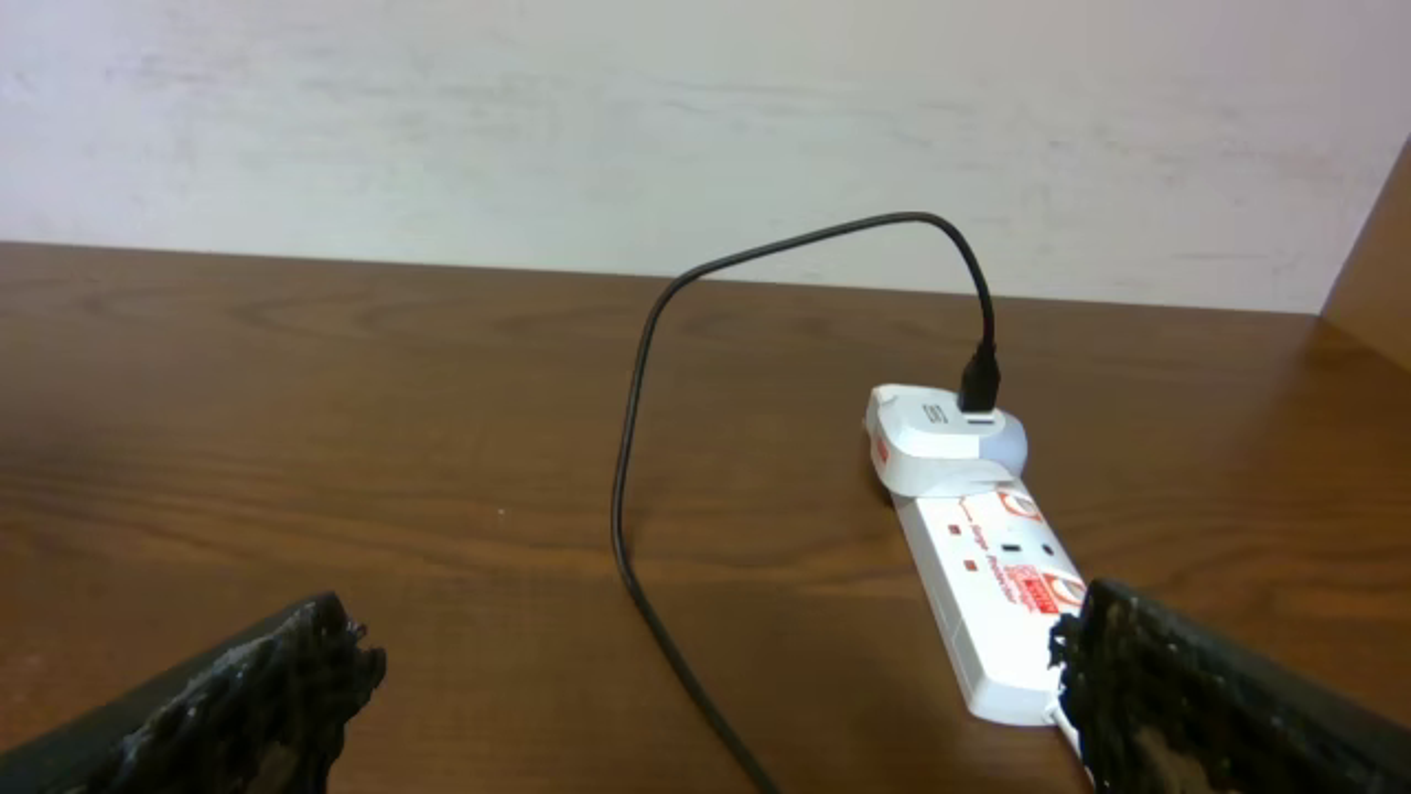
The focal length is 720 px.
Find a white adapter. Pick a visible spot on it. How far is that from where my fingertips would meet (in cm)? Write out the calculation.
Where the fingertips would meet: pixel (697, 656), depth ≈ 9.5 cm
White adapter: pixel (1002, 581), depth ≈ 29.5 cm
Forward = object depth - fingertip depth = 29.5 - 9.5 = 20.0 cm
Right of the fingertips ≈ 12.6 cm
Down from the fingertips ≈ 4.3 cm
Straight-line distance = sqrt(forward^2 + right^2 + down^2) = sqrt(20.0^2 + 12.6^2 + 4.3^2) = 24.0 cm
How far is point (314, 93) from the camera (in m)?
0.540
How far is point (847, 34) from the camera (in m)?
0.520
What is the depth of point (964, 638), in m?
0.278
